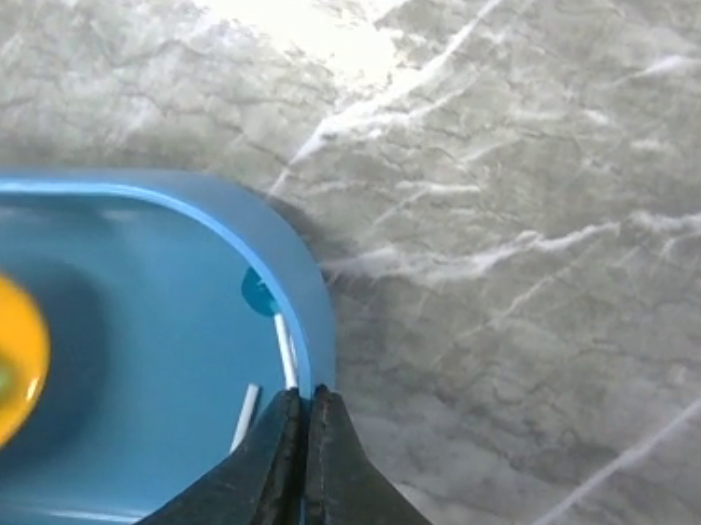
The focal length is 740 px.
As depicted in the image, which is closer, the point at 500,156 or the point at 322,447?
the point at 322,447

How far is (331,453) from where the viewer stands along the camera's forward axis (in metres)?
0.107

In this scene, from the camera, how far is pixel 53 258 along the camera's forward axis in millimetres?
178

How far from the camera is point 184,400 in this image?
0.181 metres

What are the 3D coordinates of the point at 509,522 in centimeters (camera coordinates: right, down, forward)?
(4.0, 6.5, 18.2)

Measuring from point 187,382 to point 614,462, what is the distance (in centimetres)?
10.6

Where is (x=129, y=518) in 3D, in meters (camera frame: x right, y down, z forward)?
(-0.059, 0.068, 0.190)

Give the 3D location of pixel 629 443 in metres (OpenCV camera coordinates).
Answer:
(0.066, 0.043, 0.174)

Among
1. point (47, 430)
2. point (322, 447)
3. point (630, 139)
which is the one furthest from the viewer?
point (47, 430)

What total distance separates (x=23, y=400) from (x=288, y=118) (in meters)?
0.089

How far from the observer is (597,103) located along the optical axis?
16.5 cm

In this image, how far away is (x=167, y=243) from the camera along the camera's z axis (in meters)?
0.173

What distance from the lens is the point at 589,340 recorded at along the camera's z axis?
6.78 inches

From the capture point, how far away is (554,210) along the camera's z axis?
170 mm

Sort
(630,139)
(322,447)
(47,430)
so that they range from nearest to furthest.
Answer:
(322,447) < (630,139) < (47,430)

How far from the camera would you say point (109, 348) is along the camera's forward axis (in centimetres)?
18.1

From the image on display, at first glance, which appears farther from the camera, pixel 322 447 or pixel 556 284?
pixel 556 284

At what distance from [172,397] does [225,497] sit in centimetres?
9.7

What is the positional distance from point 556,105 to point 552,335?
5.2 centimetres

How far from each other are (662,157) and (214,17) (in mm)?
107

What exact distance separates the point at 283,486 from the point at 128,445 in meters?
0.104

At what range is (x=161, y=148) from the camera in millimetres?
184
